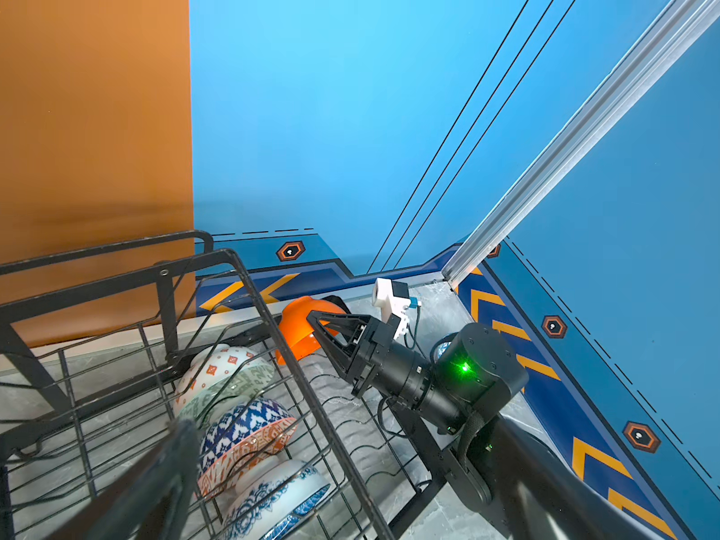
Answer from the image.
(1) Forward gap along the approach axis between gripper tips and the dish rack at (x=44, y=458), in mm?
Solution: about 141 millimetres
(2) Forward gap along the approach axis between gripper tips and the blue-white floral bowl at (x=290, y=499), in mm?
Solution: about 97 millimetres
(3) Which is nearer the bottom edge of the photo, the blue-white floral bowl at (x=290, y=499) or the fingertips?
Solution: the blue-white floral bowl at (x=290, y=499)
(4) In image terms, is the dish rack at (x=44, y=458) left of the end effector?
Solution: yes
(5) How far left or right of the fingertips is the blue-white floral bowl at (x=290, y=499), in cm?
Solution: left by 5.0 centimetres
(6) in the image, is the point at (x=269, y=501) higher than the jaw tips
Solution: no
